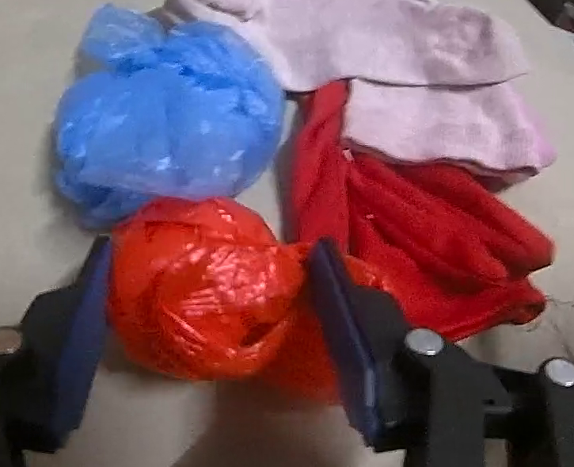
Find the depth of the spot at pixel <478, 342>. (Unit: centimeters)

16.1

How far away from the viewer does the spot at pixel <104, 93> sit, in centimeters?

13.8

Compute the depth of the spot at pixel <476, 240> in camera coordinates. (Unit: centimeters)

16.2

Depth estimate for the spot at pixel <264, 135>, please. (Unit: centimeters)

16.4

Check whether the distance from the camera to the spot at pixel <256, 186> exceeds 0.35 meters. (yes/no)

No.

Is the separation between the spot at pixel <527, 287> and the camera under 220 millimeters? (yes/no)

Yes.

